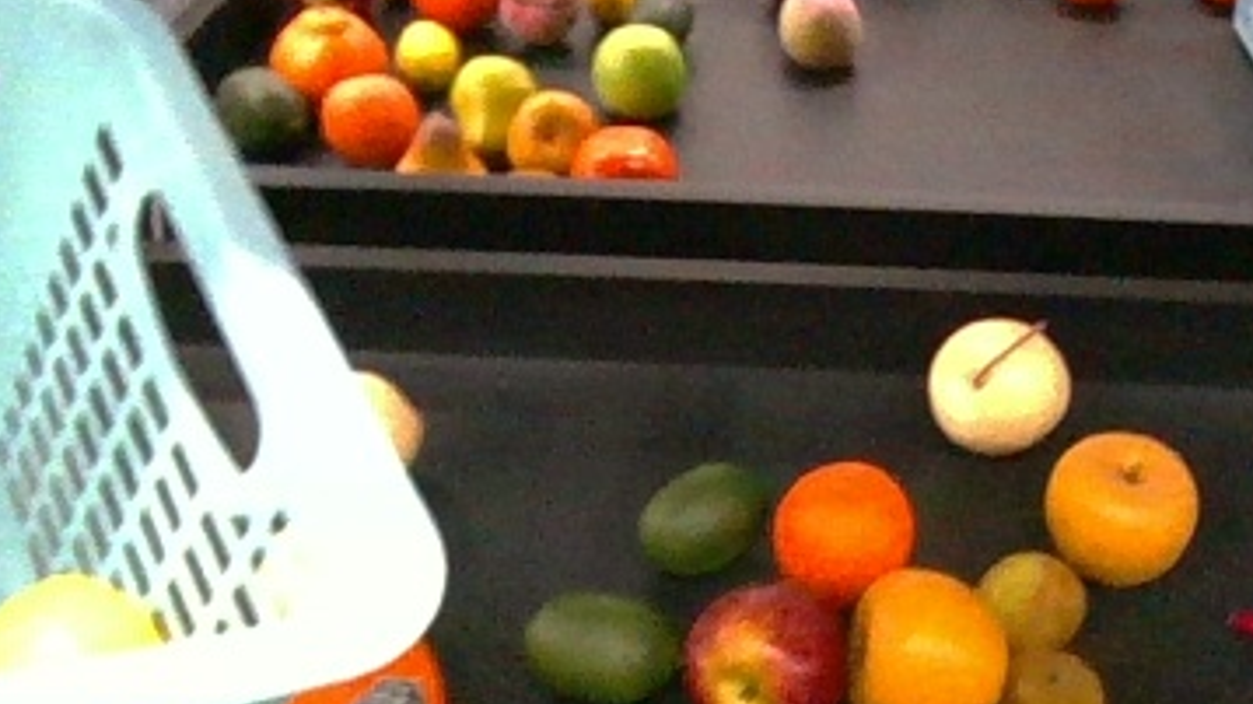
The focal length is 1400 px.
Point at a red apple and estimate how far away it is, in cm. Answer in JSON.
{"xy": [771, 649], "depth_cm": 66.7}
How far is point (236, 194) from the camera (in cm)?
39.6
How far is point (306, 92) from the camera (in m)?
1.26
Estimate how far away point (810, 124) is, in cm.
133.3
